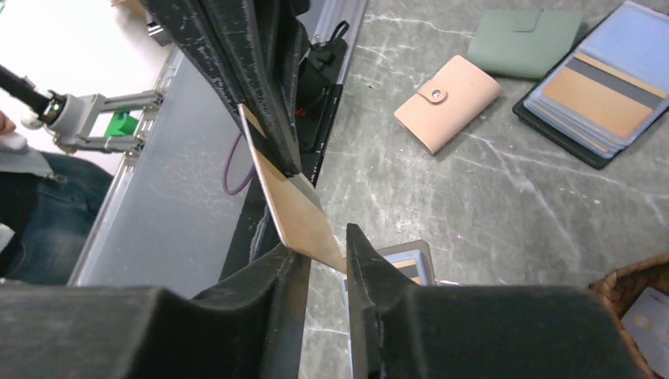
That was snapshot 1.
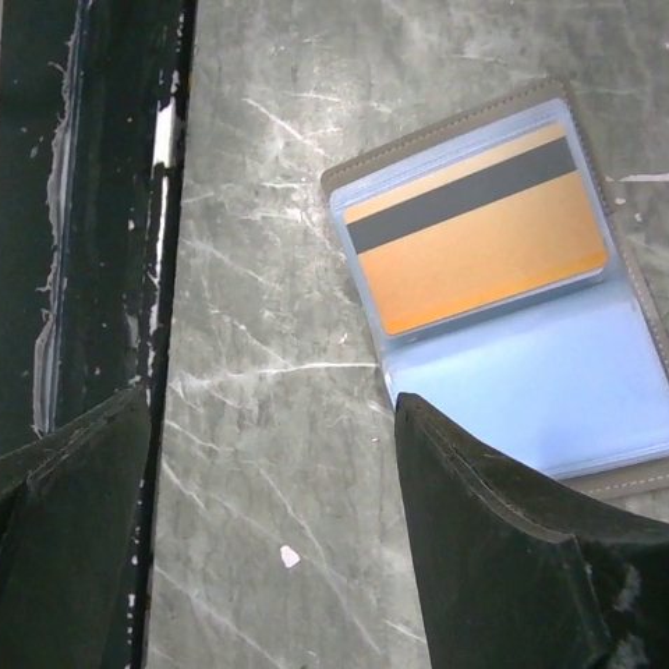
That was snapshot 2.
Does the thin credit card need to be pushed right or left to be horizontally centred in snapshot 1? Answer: left
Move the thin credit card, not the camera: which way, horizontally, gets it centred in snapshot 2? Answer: left
